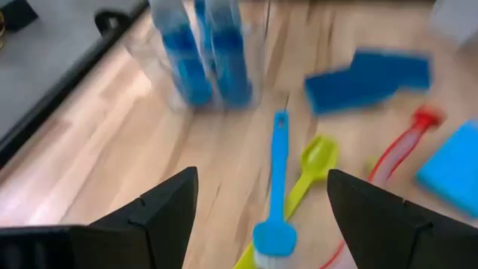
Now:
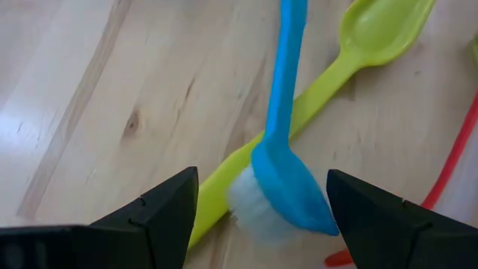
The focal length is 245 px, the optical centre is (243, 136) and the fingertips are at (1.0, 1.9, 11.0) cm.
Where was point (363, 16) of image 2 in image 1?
[310, 155]
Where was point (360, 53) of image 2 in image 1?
[311, 174]
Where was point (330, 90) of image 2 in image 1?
[301, 194]
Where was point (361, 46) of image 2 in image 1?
[311, 170]
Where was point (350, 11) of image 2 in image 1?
[304, 152]
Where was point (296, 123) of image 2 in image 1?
[287, 212]
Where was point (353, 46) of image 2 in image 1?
[307, 171]
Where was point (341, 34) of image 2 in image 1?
[301, 163]
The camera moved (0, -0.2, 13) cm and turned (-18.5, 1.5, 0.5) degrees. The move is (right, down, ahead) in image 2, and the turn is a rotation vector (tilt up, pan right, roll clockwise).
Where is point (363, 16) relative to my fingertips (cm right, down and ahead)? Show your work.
Same point in image 1: (310, 155)
Lens distortion: small
With the camera's turn undone = (310, 155) rotated by (18.5, -1.5, -0.5) degrees = (305, 74)
Disparity in x = 305 - 363 = -58 px
Pixels from centre = 305 - 243 = 62 px
Depth = (focal length * move right - pixels from centre * move ahead) / disparity = (245 * 0 - 62 * 13) / (-58) = (0 - 806) / (-58) = -806 / (-58) = 13.9 cm
Right of the camera = (x - centre x) * depth / focal length = (363 - 243) * 13.9 / 245 = 6.8 cm
Down from the camera = (y - centre y) * depth / focal length = (16 - 136) * 13.9 / 245 = -6.8 cm
From the fingertips = (right, down, depth) - fingertips = (6.8, -6.8, 13.9) - (1.0, 1.9, 11.0) = (5.8, -8.7, 2.9) cm
Between the fingers? no
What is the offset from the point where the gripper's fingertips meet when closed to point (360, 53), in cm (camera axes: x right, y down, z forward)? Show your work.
Same point in image 1: (311, 174)
Lens distortion: small
With the camera's turn undone = (311, 174) rotated by (18.5, -1.5, -0.5) degrees = (304, 94)
Disparity in x = 304 - 360 = -56 px
Pixels from centre = 304 - 243 = 61 px
Depth = (focal length * move right - pixels from centre * move ahead) / disparity = (245 * 0 - 61 * 13) / (-56) = (0 - 793) / (-56) = -793 / (-56) = 14.2 cm
Right of the camera = (x - centre x) * depth / focal length = (360 - 243) * 14.2 / 245 = 6.8 cm
Down from the camera = (y - centre y) * depth / focal length = (53 - 136) * 14.2 / 245 = -4.8 cm
From the fingertips = (right, down, depth) - fingertips = (6.8, -4.8, 14.2) - (1.0, 1.9, 11.0) = (5.8, -6.7, 3.2) cm
Between the fingers? no
